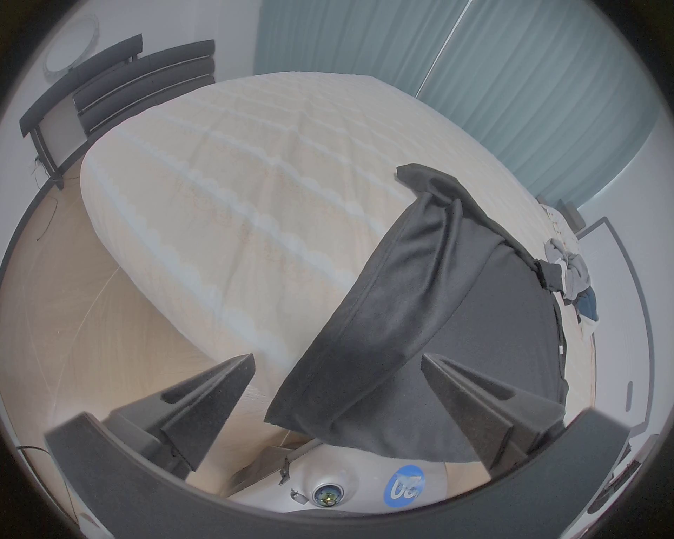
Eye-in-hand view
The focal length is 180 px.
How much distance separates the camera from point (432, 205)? approximately 8.9 inches
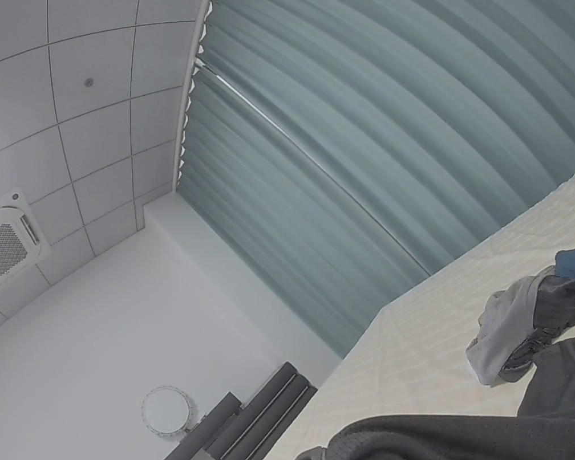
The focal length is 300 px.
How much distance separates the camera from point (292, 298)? approximately 122.0 inches
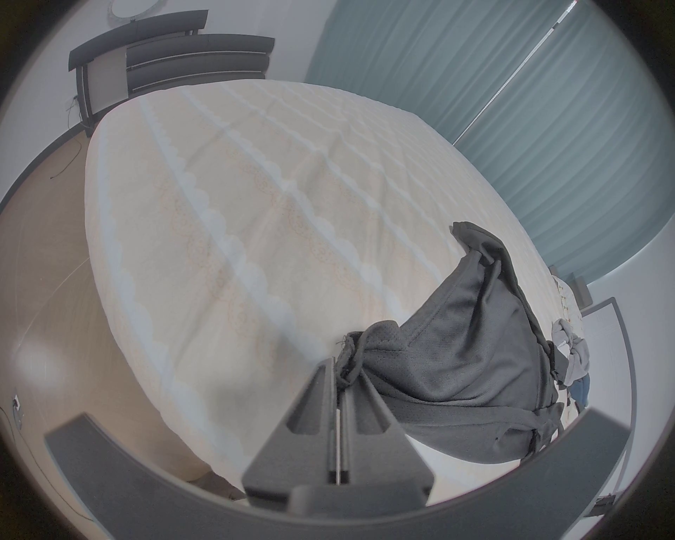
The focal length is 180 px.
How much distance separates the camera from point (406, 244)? approximately 7.4 inches
